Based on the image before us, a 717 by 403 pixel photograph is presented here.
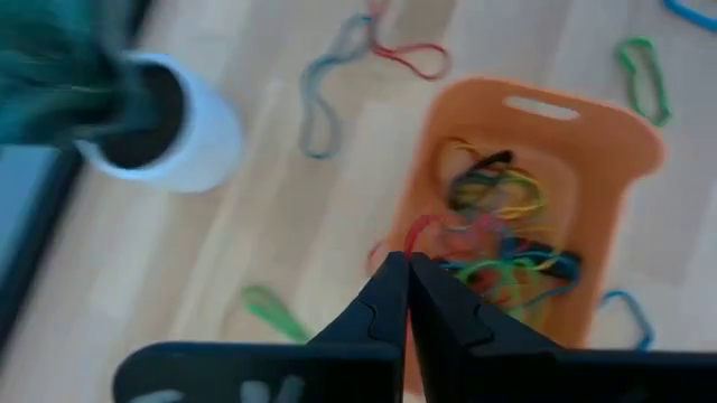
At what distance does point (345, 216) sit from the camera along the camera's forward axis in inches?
12.26

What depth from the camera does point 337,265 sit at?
307mm

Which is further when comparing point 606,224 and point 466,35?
point 466,35

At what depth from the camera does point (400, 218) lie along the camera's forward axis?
0.24m

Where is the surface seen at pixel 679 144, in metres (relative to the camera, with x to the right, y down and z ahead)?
(0.251, -0.048, 0.284)

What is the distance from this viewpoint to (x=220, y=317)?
1.033 ft

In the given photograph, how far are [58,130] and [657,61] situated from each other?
423 mm

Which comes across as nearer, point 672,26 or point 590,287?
point 590,287

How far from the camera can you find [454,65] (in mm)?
315

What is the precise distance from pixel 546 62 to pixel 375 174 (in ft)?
0.57

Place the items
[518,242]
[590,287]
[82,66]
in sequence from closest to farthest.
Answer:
[82,66] → [590,287] → [518,242]

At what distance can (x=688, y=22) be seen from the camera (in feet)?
0.96

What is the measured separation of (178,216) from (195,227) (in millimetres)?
20

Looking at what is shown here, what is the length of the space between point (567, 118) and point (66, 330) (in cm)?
45.5

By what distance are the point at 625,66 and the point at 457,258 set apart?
21.2 cm

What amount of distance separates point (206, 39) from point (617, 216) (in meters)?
0.38

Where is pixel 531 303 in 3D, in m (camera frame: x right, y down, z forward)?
(0.130, 0.075, 0.277)

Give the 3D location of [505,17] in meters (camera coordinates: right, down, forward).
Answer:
(0.126, -0.165, 0.315)

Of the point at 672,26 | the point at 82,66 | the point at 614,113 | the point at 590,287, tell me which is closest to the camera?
the point at 82,66

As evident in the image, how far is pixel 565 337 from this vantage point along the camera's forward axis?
9.85 inches

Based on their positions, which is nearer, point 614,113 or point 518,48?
point 614,113

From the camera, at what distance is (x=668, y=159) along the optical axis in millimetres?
284

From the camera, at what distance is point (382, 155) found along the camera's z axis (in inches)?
12.36
